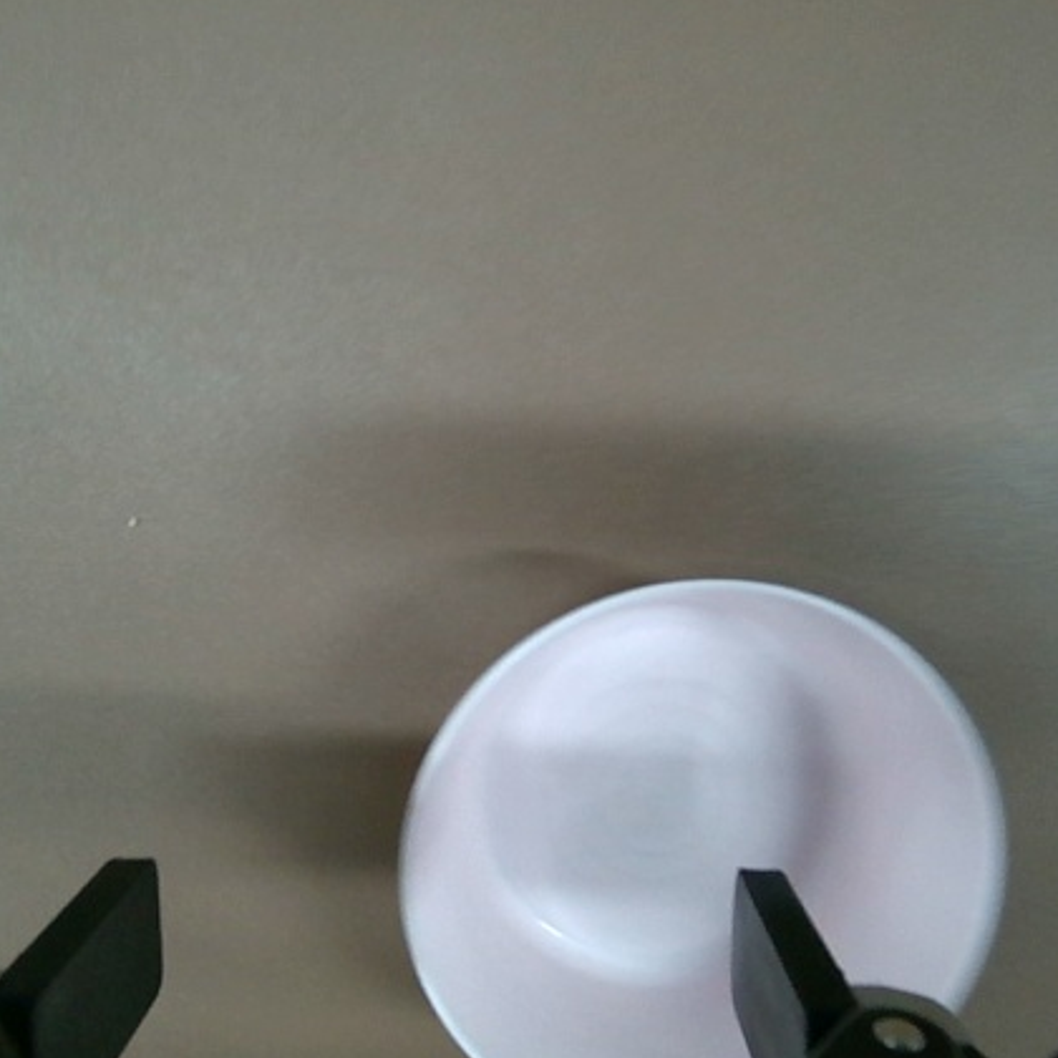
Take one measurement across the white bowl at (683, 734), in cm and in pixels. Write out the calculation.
Physical size ≈ 12.1 cm
Opposite edges: (423, 988), (961, 706)
Apparent size = √((961 - 423)² + (988 - 706)²) = 607 px
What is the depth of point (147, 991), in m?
0.146
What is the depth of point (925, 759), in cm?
20.4
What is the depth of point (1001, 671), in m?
0.235
